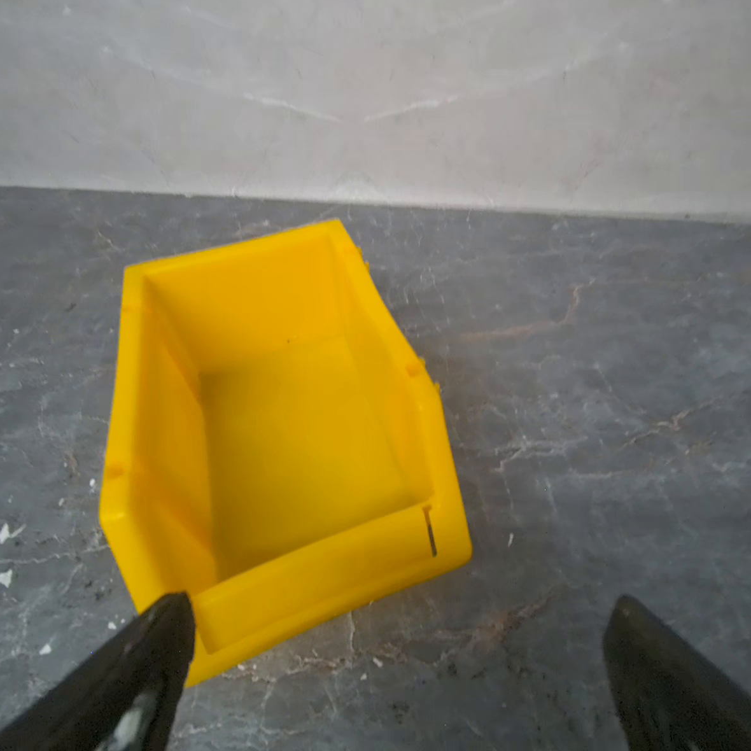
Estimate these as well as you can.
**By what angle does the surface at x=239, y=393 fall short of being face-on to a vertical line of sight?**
About 1°.

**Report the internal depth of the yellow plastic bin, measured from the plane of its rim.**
About 3.0 inches.

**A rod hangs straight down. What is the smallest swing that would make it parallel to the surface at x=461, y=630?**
About 90°.

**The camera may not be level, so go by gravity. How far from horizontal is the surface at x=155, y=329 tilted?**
About 89°.

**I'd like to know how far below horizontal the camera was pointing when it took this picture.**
About 48°.

